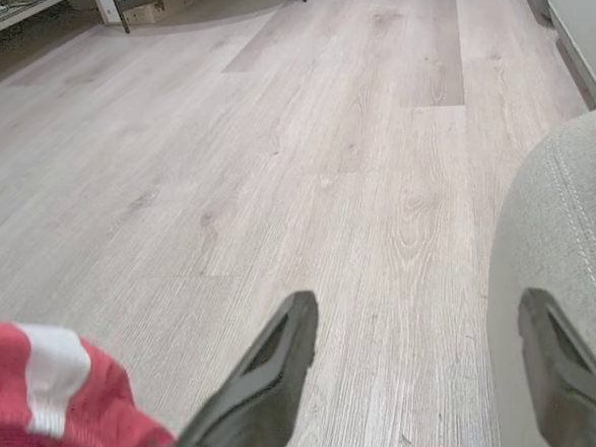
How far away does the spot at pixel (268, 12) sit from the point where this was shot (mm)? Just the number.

2206

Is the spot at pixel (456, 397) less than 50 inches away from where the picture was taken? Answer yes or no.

Yes.

